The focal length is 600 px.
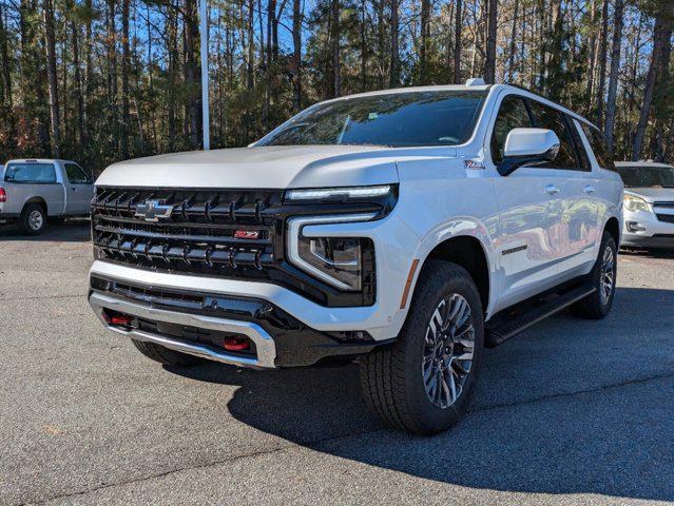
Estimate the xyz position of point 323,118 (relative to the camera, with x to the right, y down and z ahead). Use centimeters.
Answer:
(-11, -106, 473)

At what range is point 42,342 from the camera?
16.8 ft

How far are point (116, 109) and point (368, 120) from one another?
25.3m

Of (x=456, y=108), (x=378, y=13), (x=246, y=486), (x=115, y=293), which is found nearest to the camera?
(x=246, y=486)

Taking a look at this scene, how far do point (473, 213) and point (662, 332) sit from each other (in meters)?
3.27

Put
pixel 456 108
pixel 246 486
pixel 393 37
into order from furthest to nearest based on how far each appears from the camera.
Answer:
pixel 393 37
pixel 456 108
pixel 246 486

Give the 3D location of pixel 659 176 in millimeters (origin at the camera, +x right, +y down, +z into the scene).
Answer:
(6395, -1515, 11953)

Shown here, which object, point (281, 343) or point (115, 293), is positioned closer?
point (281, 343)

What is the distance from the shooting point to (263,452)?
3.14 meters

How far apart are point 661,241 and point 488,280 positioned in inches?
309

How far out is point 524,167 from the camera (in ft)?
13.8

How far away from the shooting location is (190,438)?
3309mm

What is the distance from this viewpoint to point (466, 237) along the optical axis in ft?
11.8

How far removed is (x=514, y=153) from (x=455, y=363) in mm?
1354

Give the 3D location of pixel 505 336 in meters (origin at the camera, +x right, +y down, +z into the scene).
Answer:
(1.07, 0.53, 3.84)

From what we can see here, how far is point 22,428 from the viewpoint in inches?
134

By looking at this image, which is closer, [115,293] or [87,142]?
[115,293]

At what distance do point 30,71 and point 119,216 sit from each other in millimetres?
29325

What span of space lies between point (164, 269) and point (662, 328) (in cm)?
490

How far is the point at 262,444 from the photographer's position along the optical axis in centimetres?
324

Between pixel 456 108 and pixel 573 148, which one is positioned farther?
pixel 573 148

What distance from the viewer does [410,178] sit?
120 inches

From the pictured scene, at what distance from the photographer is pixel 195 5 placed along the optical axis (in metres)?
19.2
